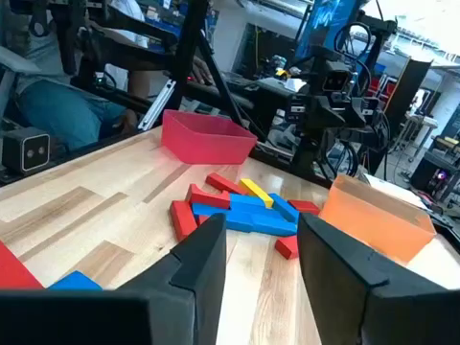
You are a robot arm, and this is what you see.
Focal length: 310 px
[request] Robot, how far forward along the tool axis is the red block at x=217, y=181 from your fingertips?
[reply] Roughly 40.4 centimeters
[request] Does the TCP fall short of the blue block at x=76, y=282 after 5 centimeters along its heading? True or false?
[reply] True
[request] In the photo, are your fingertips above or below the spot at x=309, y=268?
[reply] Above
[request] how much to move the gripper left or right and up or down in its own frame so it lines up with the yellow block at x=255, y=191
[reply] Right 3.0 centimeters and down 16.7 centimeters
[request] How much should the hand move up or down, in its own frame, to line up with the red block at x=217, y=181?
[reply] Down 14.5 centimeters
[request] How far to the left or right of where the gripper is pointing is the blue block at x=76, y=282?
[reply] Left 13.6 centimeters
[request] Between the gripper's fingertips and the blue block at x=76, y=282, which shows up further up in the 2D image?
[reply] The gripper's fingertips
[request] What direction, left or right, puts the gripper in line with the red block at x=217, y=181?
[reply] Left
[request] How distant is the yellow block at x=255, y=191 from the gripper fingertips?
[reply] Roughly 44.8 centimeters
